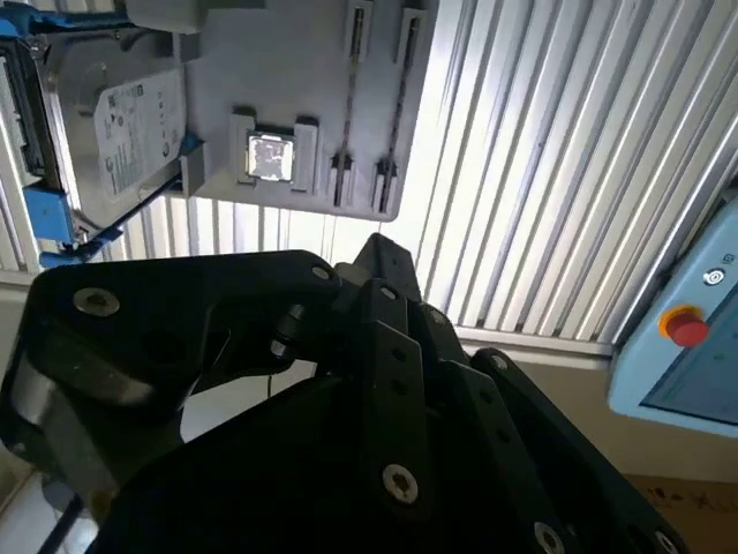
Question: Scanning the image column by column from left to right, which do you reach first, the red button at x=687, y=329 or the square silver processor chip at x=270, y=158? Format: JSON
Answer: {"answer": "the square silver processor chip"}

Question: Which way in the image should the square silver processor chip at x=270, y=158 be dragged so it ends up nearer the red button at x=687, y=329, left or right? Format: JSON
Answer: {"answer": "right"}

